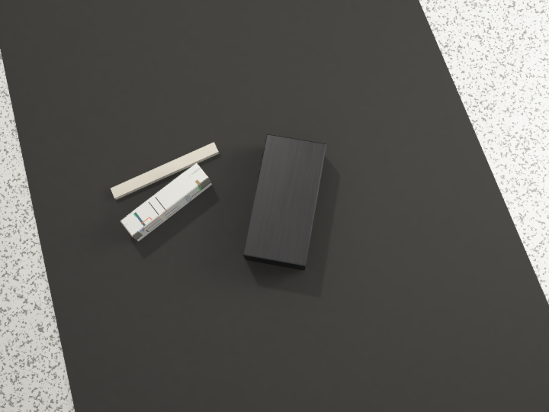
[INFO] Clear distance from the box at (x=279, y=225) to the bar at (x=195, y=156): 1.6 inches
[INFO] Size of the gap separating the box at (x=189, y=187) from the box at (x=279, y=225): 1.6 inches
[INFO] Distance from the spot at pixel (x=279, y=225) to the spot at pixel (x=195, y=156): 4.1 inches
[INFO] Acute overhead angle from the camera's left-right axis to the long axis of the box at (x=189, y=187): 39°
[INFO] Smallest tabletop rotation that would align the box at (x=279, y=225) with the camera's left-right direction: 80°
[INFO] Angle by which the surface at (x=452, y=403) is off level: 0°
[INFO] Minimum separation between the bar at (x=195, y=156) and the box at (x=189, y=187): 0.3 inches
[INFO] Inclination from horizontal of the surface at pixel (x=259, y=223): 0°
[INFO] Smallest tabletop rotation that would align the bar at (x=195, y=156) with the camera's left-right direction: 25°
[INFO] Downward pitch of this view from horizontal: 76°
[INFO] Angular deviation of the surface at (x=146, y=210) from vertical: 90°
